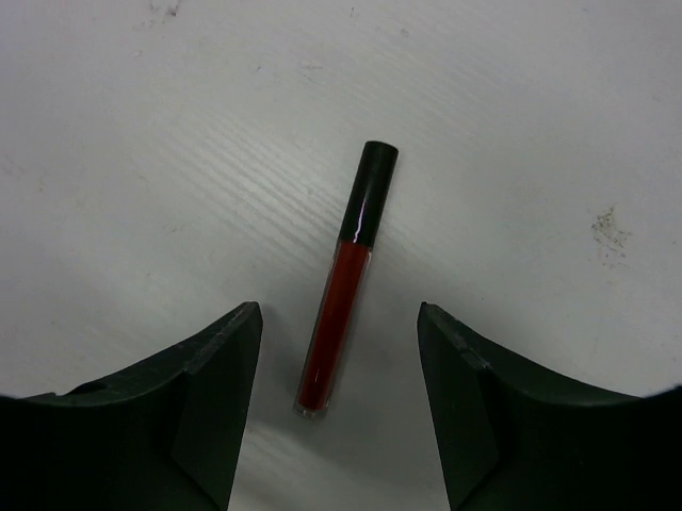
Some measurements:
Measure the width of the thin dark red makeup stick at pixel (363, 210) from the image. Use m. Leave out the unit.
0.012
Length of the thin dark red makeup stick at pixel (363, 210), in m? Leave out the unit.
0.106
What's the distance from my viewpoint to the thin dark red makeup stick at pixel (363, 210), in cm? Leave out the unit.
15.2
